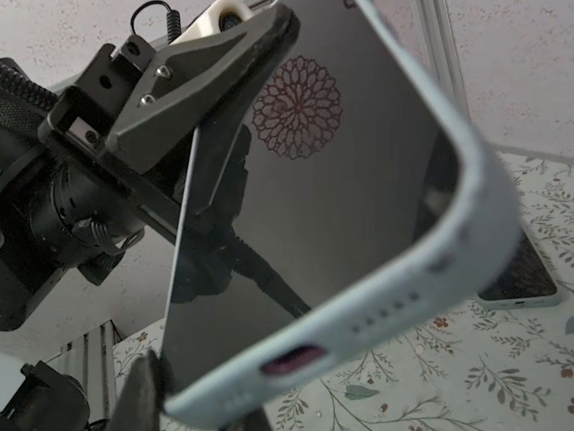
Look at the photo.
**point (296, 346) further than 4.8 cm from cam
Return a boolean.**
true

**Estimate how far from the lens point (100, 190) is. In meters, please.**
approx. 0.189 m

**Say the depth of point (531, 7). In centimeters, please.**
approx. 67.4 cm

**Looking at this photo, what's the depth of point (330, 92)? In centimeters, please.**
approx. 10.1 cm

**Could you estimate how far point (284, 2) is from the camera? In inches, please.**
approx. 6.4 in

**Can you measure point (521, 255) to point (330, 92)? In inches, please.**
approx. 20.5 in

